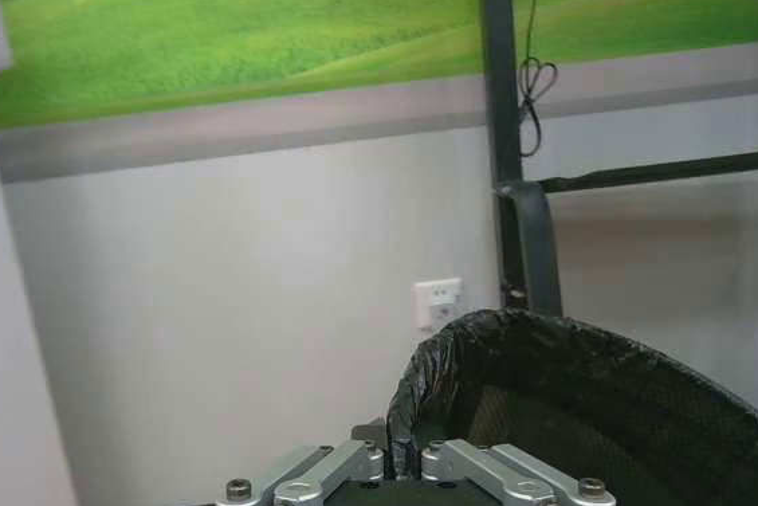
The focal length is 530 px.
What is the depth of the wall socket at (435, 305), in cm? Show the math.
Actual size: about 7.8 cm
Edge pixels: (416, 307), (460, 303)
Size in the image = sqrt((460 - 416)^2 + (307 - 303)^2) = 44 px
Distance from the camera = focal length * actual size / size in the image = 530 * 7.8 / 44 = 94.0 cm
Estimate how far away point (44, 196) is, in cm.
87.6
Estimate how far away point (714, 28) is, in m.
0.882
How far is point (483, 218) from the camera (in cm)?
92.6
